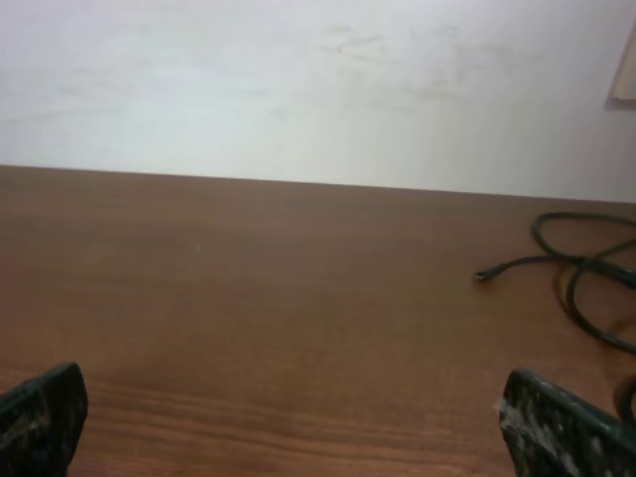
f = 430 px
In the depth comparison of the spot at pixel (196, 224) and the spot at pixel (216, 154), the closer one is the spot at pixel (196, 224).
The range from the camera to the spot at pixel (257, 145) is 60.7 cm.
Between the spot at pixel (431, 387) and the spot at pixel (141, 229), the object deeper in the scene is the spot at pixel (141, 229).
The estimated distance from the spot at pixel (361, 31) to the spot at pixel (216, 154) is 25.5 cm.
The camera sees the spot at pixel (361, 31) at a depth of 53.0 cm.
